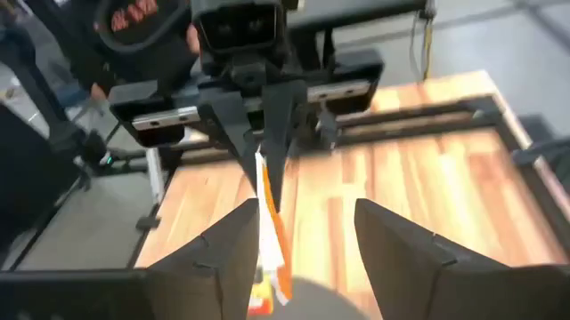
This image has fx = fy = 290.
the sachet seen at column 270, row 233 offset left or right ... 1.7 centimeters left
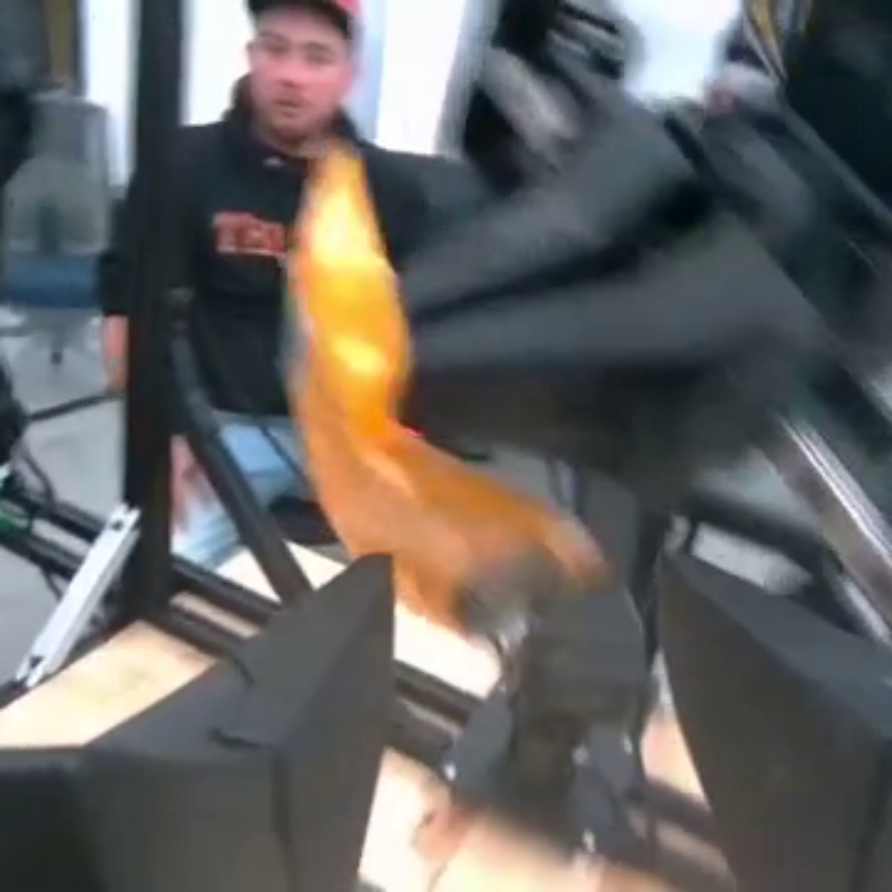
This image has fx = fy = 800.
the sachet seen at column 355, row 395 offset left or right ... 2.5 centimeters left
